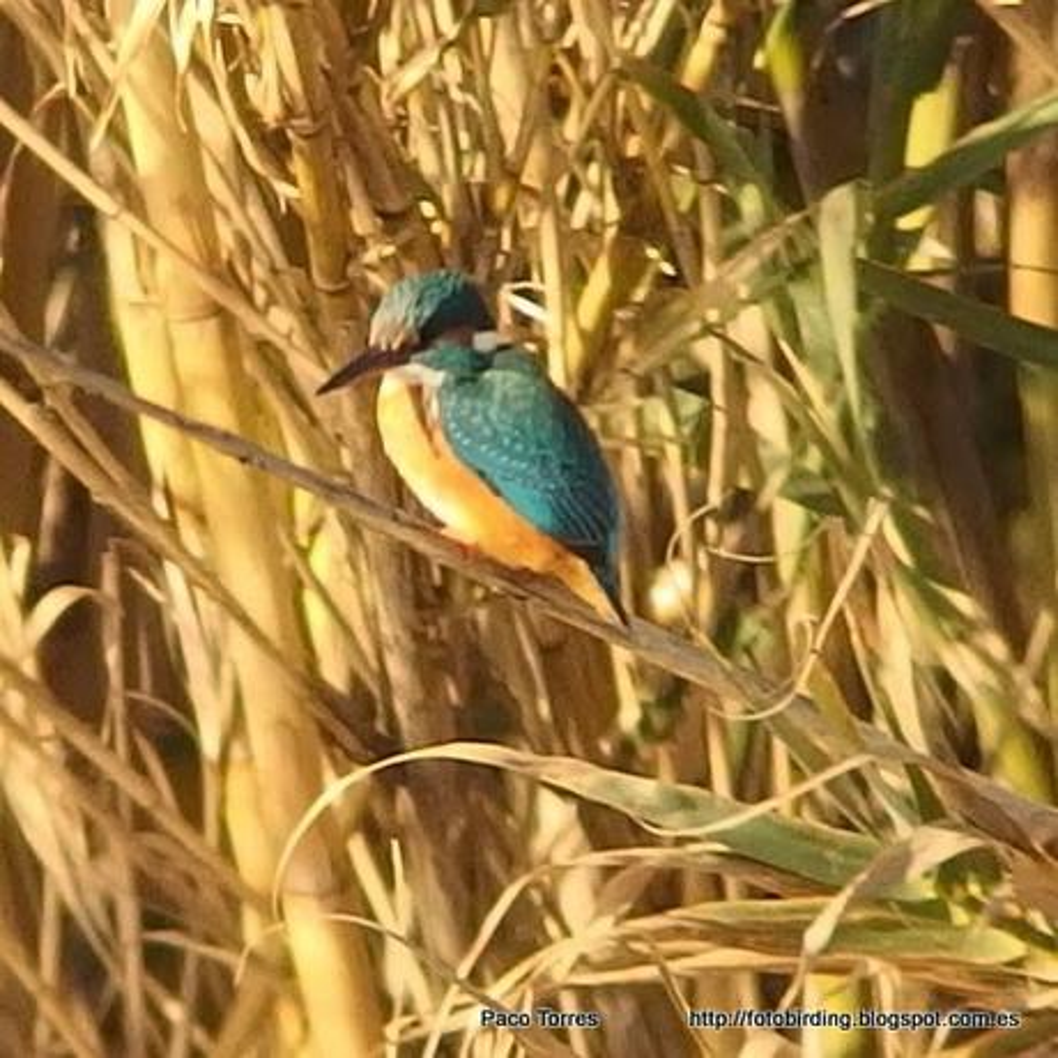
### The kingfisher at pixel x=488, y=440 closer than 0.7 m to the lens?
No

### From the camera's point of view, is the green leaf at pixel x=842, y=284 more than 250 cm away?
No

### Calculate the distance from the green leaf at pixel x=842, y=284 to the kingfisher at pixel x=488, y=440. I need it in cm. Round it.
Roughly 14 cm.

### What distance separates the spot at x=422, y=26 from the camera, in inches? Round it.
Roughly 49 in.

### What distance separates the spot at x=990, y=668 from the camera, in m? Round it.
Close to 1.27 m.

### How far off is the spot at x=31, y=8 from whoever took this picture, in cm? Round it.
Somewhere near 122 cm.

